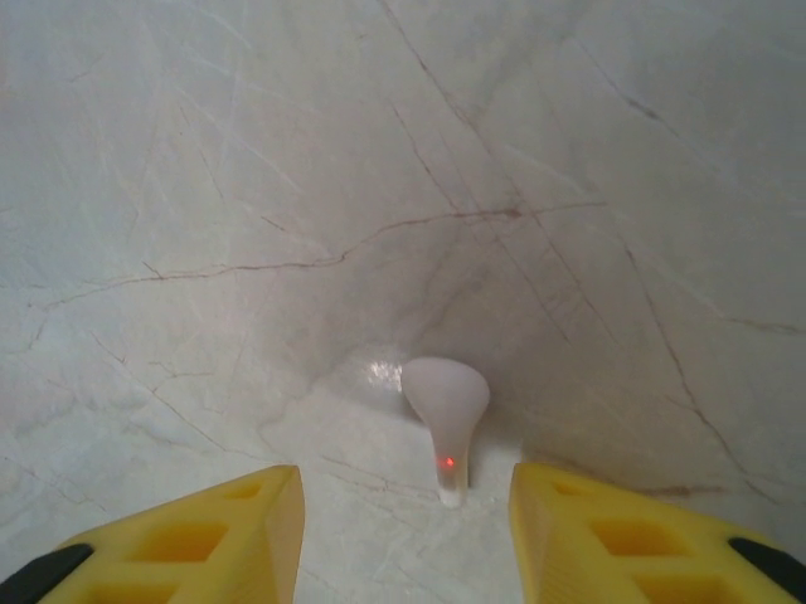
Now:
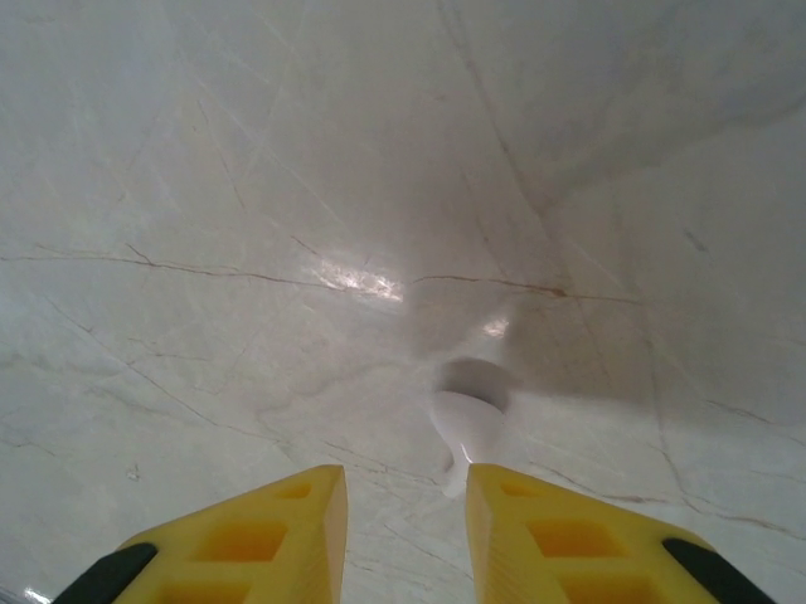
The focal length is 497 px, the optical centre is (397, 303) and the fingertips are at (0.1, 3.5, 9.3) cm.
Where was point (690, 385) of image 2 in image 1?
[699, 302]
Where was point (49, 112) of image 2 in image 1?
[86, 153]
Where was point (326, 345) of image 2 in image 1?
[307, 333]
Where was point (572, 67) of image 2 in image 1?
out of view
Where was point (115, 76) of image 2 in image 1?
[125, 105]
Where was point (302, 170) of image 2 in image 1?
[262, 147]
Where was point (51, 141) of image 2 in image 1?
[89, 179]
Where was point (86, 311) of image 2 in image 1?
[119, 340]
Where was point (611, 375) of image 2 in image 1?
[598, 308]
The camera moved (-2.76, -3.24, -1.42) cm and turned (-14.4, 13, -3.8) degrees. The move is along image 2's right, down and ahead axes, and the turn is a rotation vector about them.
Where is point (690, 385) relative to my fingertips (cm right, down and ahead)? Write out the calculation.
Match in image 1: (699, 302)
Lens distortion: small
Corrected for the turn = (699, 302) rotated by (14.4, -13, 3.8) degrees = (570, 196)
Shift in y = 196 - 385 = -189 px
Pixels from centre = 196 - 303 = -107 px
Depth = (focal length * move down - pixels from centre * move ahead) / shift = (497 * (-3.24) - (-107) * (-1.42)) / (-189) = (-1610.28 - 151.94) / (-189) = -1762.22 / (-189) = 9.3 cm
Right of the camera = (x - centre x) * depth / focal length = (690 - 397) * 9.3 / 497 = 5.5 cm
Down from the camera = (y - centre y) * depth / focal length = (385 - 303) * 9.3 / 497 = 1.5 cm
Offset = (right, down, depth) - fingertips = (5.5, 1.5, 9.3) - (0.1, 3.5, 9.3) = (5.4, -2.0, 0.0) cm
Between the fingers? no
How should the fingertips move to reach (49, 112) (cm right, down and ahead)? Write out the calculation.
Match in image 1: (86, 153)
Lens distortion: small
Corrected for the turn = (86, 153) rotated by (14.4, -13, 3.8) degrees = (-146, -86)
Shift in y = -86 - 112 = -198 px
Pixels from centre = -86 - 303 = -389 px
Depth = (focal length * move down - pixels from centre * move ahead) / shift = (497 * (-3.24) - (-389) * (-1.42)) / (-198) = (-1610.28 - 552.38) / (-198) = -2162.66 / (-198) = 10.9 cm
Right of the camera = (x - centre x) * depth / focal length = (49 - 397) * 10.9 / 497 = -7.6 cm
Down from the camera = (y - centre y) * depth / focal length = (112 - 303) * 10.9 / 497 = -4.2 cm
Offset = (right, down, depth) - fingertips = (-7.6, -4.2, 10.9) - (0.1, 3.5, 9.3) = (-7.7, -7.7, 1.6) cm
Between the fingers? no
